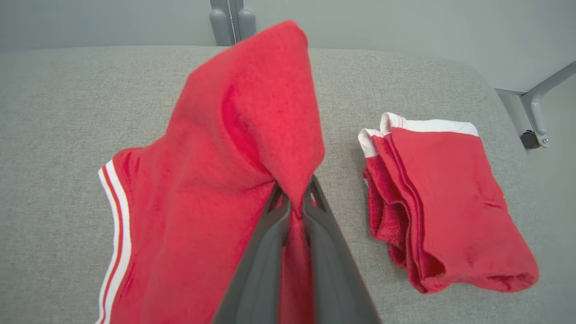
lens-to-point at x=69, y=110 distance: 10 inches
the grey fabric-covered table at x=67, y=89 camera distance: 10 inches
the point at x=452, y=51 depth beyond the point at x=80, y=142: 15 inches
the red garment at x=203, y=202 camera distance: 5 inches
true distance the point at x=452, y=51 to the red garment at x=203, y=202: 31 inches
the point at x=260, y=128 / the grey fabric-covered table at x=67, y=89 distance: 12 inches
the point at x=174, y=34 or the point at x=335, y=76 in front: the point at x=335, y=76
